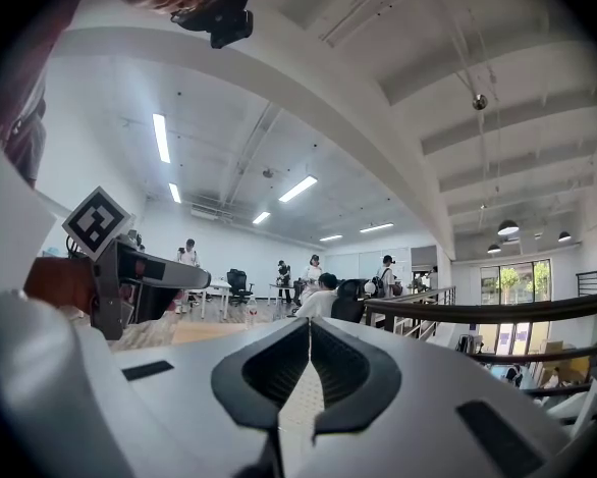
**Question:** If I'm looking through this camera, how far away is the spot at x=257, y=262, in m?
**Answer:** Estimated at 5.950 m.

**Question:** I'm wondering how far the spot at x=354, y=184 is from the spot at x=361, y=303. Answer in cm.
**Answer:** It's about 354.5 cm.

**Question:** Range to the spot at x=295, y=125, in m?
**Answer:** It's roughly 2.427 m from the lens.

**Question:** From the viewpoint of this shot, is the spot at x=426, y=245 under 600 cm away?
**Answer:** Yes

